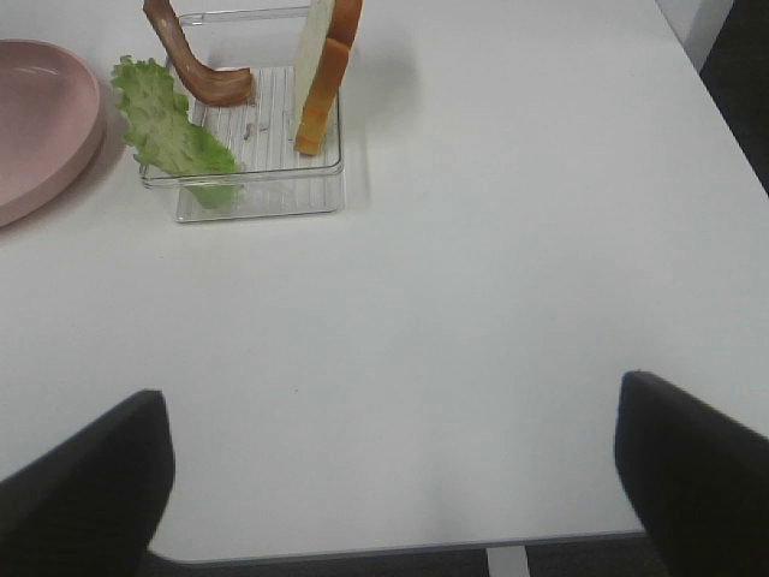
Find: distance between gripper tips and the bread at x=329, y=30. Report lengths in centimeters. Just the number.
31.4
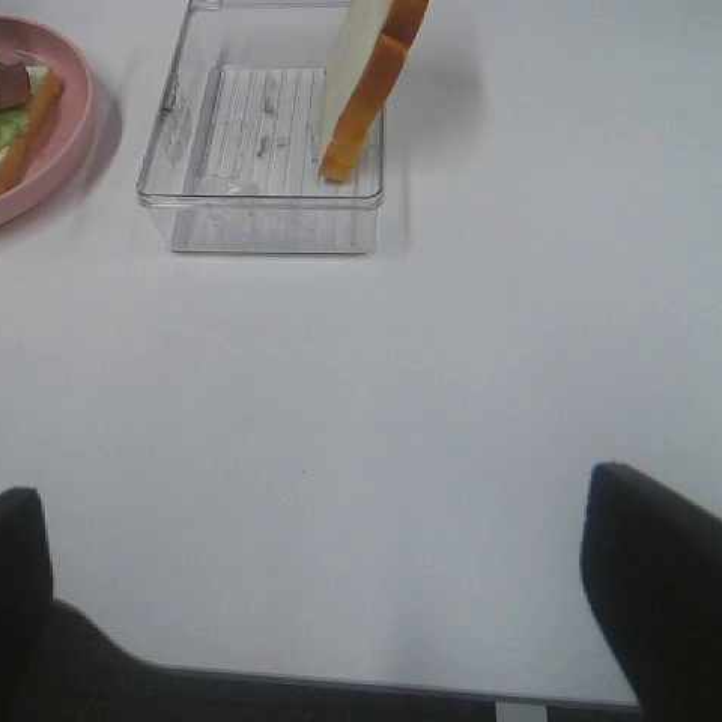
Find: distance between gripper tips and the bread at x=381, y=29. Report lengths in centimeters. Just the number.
31.5
